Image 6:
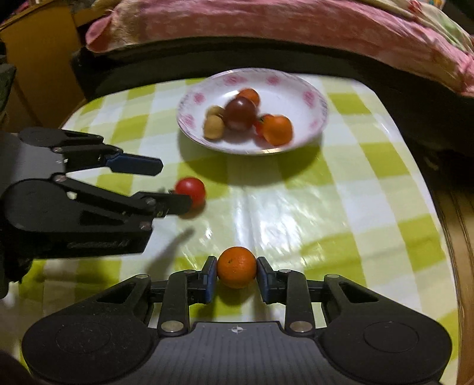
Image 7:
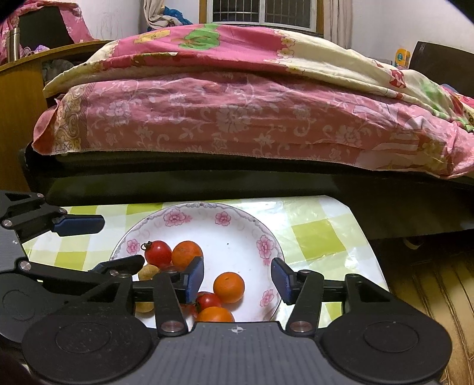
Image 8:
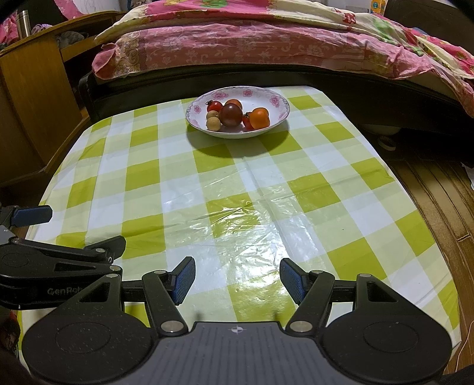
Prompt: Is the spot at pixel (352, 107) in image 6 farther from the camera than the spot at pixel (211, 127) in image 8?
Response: no

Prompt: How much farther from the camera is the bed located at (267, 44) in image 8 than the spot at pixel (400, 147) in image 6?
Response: 0.153 m

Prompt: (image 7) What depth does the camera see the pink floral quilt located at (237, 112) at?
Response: 0.253 m

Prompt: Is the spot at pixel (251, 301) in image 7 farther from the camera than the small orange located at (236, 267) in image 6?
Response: yes

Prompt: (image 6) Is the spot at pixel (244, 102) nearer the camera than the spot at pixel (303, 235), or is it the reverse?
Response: the spot at pixel (303, 235)

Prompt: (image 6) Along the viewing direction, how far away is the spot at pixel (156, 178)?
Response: 0.226 m

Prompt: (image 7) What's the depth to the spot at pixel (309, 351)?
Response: 0.045 m

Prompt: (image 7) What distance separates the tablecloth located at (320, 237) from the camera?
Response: 0.256 m

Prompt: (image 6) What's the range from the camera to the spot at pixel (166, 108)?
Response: 0.289 m

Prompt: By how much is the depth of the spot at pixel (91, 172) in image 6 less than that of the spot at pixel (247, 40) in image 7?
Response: 0.043 m

